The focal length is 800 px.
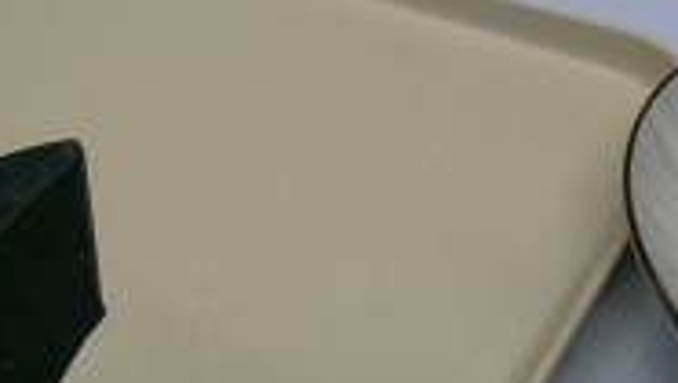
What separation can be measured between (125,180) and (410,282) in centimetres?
9.3

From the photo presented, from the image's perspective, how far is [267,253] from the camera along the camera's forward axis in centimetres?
21.1

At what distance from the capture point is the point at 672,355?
0.179 m

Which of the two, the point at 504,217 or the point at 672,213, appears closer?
the point at 672,213

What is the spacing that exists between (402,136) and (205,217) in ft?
0.207

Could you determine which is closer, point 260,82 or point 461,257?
point 461,257

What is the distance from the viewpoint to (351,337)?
0.621 ft

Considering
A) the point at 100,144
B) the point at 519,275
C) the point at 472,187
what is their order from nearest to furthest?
the point at 519,275 < the point at 472,187 < the point at 100,144

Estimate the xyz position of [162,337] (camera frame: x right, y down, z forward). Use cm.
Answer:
(-4.2, 3.5, 19.5)

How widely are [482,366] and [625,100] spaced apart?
108 millimetres

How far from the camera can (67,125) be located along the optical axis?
10.22 inches

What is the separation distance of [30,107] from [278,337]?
134 millimetres

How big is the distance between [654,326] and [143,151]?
6.06 inches

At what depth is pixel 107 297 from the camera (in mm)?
206

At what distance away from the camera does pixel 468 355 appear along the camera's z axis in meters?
0.182

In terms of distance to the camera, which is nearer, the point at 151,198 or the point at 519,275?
the point at 519,275

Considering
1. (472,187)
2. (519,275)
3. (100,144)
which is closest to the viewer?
(519,275)

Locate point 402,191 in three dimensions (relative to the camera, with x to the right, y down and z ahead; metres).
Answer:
(0.018, 0.000, 0.223)

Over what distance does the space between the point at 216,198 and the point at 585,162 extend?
0.346 feet

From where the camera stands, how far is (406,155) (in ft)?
0.769

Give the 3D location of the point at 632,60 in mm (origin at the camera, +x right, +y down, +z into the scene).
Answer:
(95, -42, 249)

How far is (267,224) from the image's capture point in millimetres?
219

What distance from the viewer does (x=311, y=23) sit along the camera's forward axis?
29.1cm
